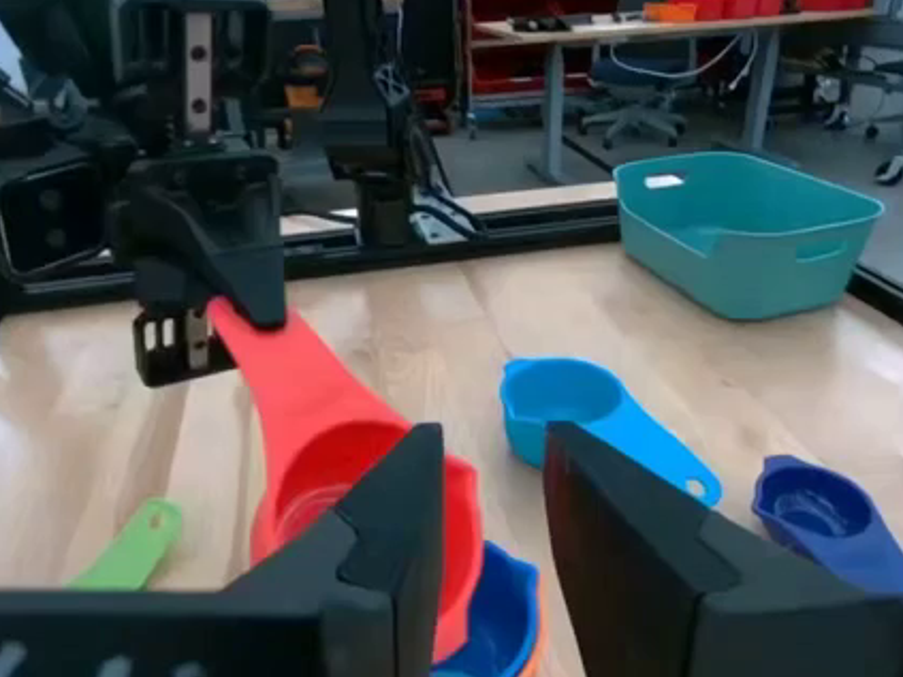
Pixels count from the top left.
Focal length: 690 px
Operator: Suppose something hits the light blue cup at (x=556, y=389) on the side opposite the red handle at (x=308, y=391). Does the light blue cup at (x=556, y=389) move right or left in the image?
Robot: left
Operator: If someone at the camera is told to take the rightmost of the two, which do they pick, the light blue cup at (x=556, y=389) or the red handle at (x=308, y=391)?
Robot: the light blue cup
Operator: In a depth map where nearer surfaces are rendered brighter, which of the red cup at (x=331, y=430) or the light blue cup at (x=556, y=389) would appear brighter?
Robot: the red cup
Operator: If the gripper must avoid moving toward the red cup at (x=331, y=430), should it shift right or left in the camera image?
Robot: right
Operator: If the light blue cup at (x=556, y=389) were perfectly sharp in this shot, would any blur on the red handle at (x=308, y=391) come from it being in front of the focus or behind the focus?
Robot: in front of the focus
